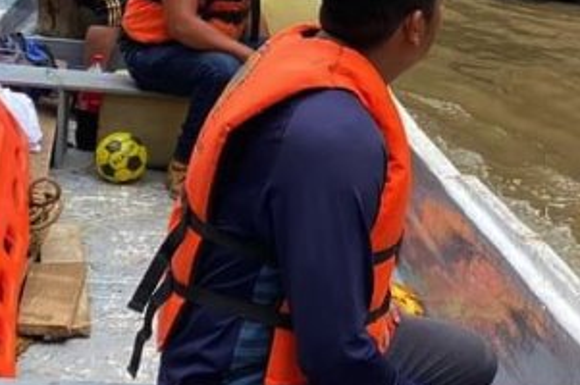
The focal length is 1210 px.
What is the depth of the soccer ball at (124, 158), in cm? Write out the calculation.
Edges: (93, 158), (148, 158)
True size ≈ 21.4 cm
Size in pixels = 148 - 93 = 55 px
Distance = focal length · true size / size in pixels = 1210 · 21.4 / 55 = 470.8 cm
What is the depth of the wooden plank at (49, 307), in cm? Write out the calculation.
Edges: (54, 262), (54, 342)
True size ≈ 22.9 cm
Size in pixels = 342 - 262 = 80 px
Distance = focal length · true size / size in pixels = 1210 · 22.9 / 80 = 346.4 cm
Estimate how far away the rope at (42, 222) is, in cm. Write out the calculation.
Edges: (38, 178), (37, 259)
True size ≈ 26.7 cm
Size in pixels = √((38 - 37)² + (259 - 178)²) = 81 px
Distance = focal length · true size / size in pixels = 1210 · 26.7 / 81 = 398.9 cm
